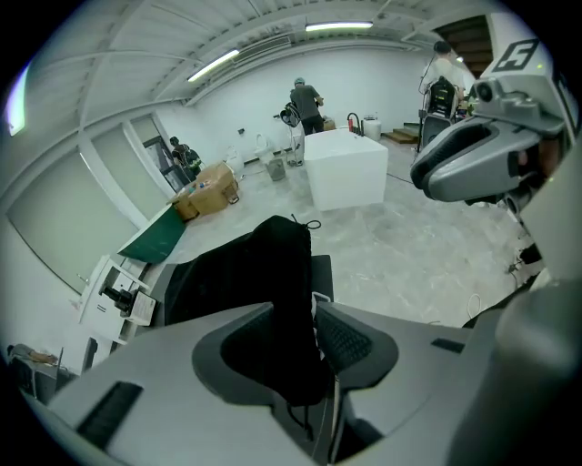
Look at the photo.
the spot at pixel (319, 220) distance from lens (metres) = 1.40
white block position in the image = (346, 167)
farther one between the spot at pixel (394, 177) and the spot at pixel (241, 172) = spot at pixel (241, 172)
